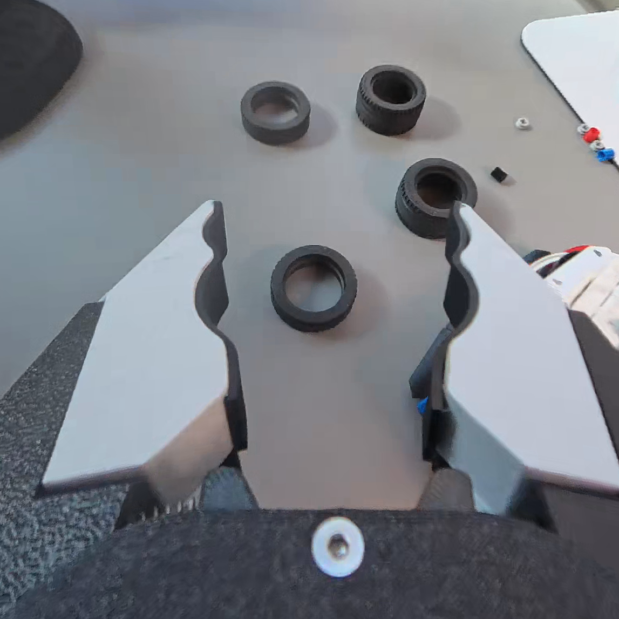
distance camera pixel (136, 463)
A rough figure will do.
3 in.
distance camera pixel (314, 297)
A rough figure will do.
9 in.
Is the distance from the camera to pixel (123, 172) smaller than the distance from the camera to pixel (197, 437)?
No.
please estimate depth for pixel (279, 111)
A rough figure will do.
11 in.
Which lies at the greater depth: pixel (401, 238) or pixel (129, 301)?
Pixel (401, 238).
